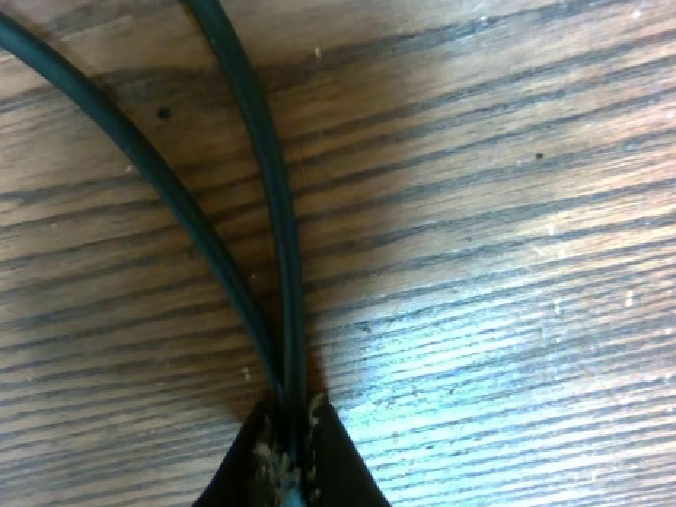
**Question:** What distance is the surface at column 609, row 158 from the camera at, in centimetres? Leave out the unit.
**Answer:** 7.9

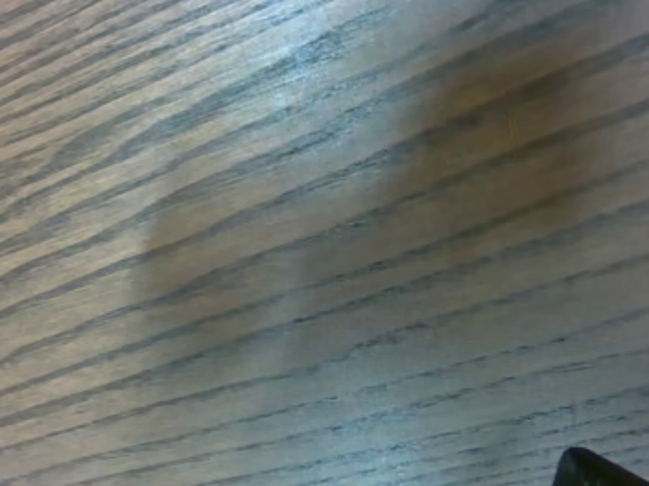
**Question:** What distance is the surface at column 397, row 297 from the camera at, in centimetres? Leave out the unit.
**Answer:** 14.0

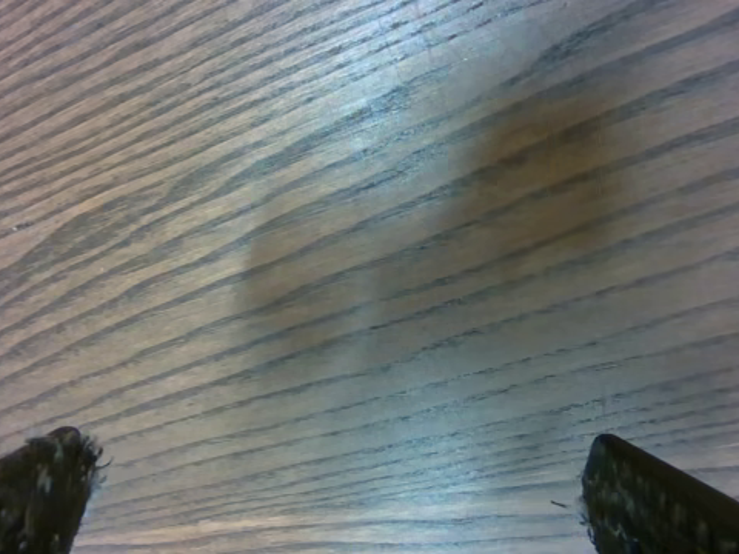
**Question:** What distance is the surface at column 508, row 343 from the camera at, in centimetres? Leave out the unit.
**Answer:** 14.0

